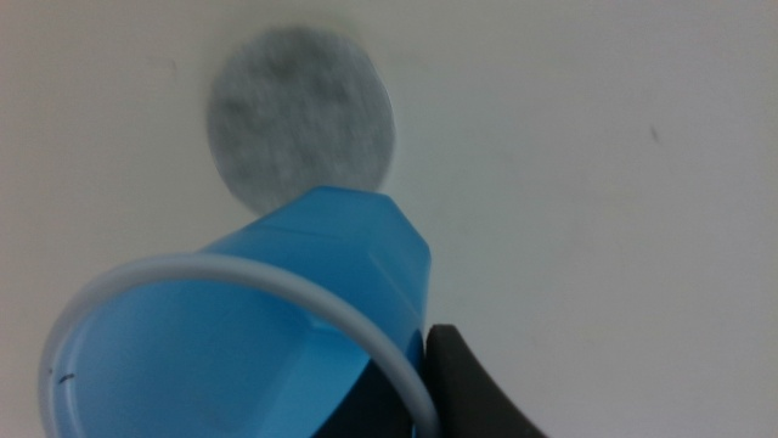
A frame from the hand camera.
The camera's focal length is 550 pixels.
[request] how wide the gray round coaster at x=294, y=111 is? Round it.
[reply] 9 centimeters.
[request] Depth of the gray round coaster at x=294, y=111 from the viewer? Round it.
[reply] 26 centimeters.
